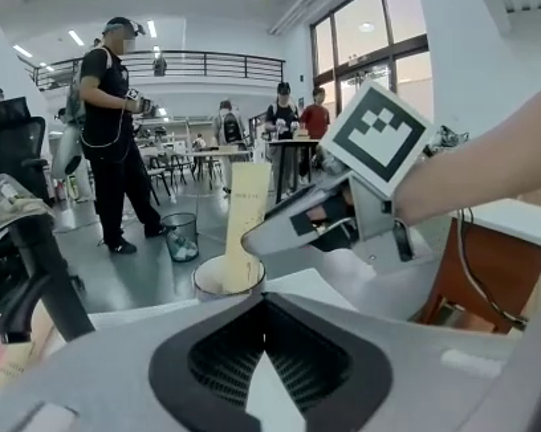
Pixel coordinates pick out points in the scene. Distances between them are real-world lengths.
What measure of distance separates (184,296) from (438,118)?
3.77 meters

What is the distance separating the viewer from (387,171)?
0.399 ft

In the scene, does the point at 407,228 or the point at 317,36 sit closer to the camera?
the point at 407,228

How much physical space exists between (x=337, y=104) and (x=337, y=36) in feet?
5.88

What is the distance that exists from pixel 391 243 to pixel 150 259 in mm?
1466

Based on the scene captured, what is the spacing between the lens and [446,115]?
7.121 ft

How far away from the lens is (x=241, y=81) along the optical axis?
471.0 cm

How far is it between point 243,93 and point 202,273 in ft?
19.32

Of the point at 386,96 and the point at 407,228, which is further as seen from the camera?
the point at 407,228

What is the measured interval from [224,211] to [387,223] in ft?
6.97

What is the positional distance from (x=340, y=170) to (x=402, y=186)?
5.2 cm

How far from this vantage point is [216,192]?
296.2 centimetres

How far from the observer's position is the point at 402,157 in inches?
4.63

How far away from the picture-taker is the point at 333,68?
13.562 feet

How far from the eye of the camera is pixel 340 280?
1071 mm

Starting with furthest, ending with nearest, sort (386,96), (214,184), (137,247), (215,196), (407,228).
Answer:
1. (214,184)
2. (215,196)
3. (137,247)
4. (407,228)
5. (386,96)

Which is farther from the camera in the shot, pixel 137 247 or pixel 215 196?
pixel 215 196

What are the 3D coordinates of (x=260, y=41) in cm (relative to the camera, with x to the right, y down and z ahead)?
(-29.7, -521.2, 471.5)

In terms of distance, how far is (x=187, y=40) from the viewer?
3.99m

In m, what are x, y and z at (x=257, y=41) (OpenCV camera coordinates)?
(-0.375, -5.181, 4.684)

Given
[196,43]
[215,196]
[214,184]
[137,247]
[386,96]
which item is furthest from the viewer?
[196,43]

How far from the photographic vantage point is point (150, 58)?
3.80m

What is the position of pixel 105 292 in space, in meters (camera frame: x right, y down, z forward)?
(-0.903, 0.440, 0.896)
